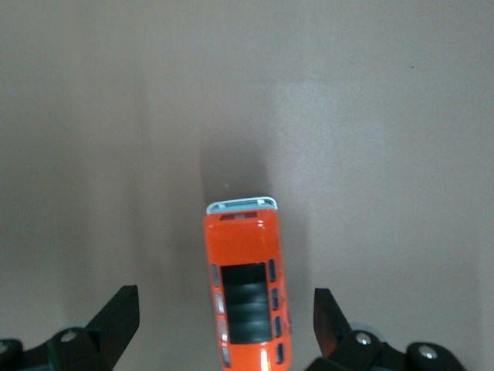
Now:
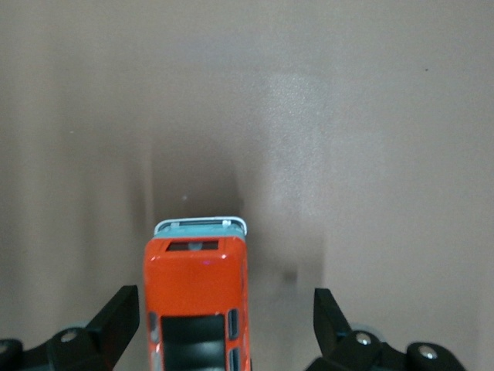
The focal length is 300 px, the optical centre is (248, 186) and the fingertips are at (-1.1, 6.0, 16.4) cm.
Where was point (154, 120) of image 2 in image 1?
[199, 127]
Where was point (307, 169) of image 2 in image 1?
[321, 156]
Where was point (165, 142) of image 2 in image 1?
[209, 144]
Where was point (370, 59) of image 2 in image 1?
[364, 63]
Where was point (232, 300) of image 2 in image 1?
[270, 252]
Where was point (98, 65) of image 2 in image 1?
[152, 90]
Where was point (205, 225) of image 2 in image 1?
[244, 204]
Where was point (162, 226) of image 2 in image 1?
[212, 207]
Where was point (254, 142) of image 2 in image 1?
[277, 138]
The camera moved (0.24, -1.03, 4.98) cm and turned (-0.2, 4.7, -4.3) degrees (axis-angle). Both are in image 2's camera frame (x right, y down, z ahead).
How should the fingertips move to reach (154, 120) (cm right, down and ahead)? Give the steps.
Match in image 1: (199, 127)
Lens distortion: small
With the camera's turn undone = (199, 127) rotated by (0.2, -4.7, 4.3) degrees = (178, 120)
Parallax in x = 178 - 154 = 24 px
Pixels from centre = 178 - 248 = -70 px
Depth = (focal length × move right - pixels from centre × move ahead) / parallax = (300 × 0.24 - (-70) × 4.98) / 24 = (72 - (-348.6)) / 24 = 420.6 / 24 = 17.5 cm
Right of the camera = (x - centre x) × depth / focal length = (154 - 248) × 17.5 / 300 = -5.5 cm
Down from the camera = (y - centre y) × depth / focal length = (120 - 186) × 17.5 / 300 = -3.9 cm
Offset = (right, down, depth) - fingertips = (-5.5, -3.9, 17.5) - (-1.1, 6.0, 16.4) = (-4.4, -9.9, 1.1) cm
Is that point where the fingertips would close? no
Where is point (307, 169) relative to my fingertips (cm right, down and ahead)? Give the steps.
Match in image 1: (321, 156)
Lens distortion: small
With the camera's turn undone = (321, 156) rotated by (0.2, -4.7, 4.3) degrees = (297, 160)
Parallax in x = 297 - 307 = -10 px
Pixels from centre = 297 - 248 = 49 px
Depth = (focal length × move right - pixels from centre × move ahead) / parallax = (300 × 0.24 - 49 × 4.98) / (-10) = (72 - 244.02) / (-10) = -172.02 / (-10) = 17.2 cm
Right of the camera = (x - centre x) × depth / focal length = (307 - 248) × 17.2 / 300 = 3.4 cm
Down from the camera = (y - centre y) × depth / focal length = (169 - 186) × 17.2 / 300 = -1.0 cm
Offset = (right, down, depth) - fingertips = (3.4, -1.0, 17.2) - (-1.1, 6.0, 16.4) = (4.5, -7.0, 0.8) cm
Is that point where the fingertips would close? no
